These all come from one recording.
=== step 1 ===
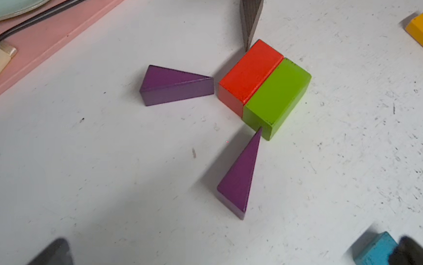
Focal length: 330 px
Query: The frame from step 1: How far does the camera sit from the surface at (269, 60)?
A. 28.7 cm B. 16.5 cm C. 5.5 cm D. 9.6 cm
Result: A
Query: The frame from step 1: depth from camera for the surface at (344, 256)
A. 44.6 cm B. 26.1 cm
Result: B
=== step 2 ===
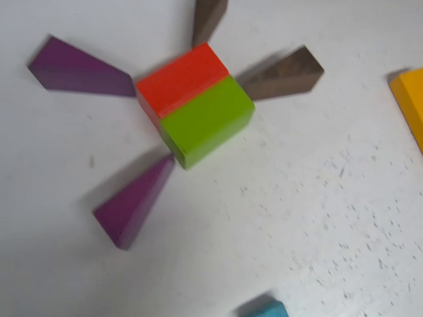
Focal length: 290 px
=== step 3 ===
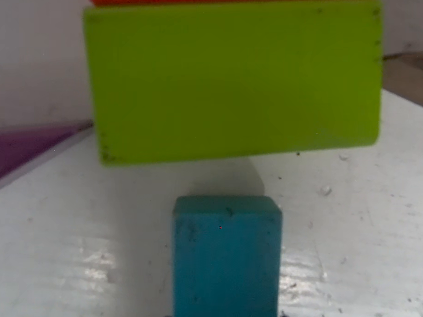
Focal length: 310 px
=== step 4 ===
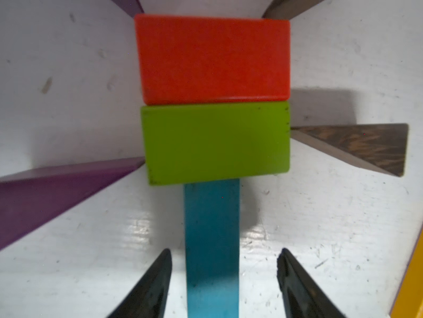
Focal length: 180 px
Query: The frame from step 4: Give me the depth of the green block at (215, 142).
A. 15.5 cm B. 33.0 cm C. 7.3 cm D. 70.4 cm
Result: C
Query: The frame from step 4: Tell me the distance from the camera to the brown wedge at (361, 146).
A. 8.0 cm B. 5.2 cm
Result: A
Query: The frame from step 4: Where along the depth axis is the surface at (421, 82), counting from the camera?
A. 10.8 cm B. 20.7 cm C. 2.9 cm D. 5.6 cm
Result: A
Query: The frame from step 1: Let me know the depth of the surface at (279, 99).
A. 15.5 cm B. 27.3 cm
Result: B
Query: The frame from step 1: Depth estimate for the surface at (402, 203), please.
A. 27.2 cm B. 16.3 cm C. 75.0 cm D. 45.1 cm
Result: A
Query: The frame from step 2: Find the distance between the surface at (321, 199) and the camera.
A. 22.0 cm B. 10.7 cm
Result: A
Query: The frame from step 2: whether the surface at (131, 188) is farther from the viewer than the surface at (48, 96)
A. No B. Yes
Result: A
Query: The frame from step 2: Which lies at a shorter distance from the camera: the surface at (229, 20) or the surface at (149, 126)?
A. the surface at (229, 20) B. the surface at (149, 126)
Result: B
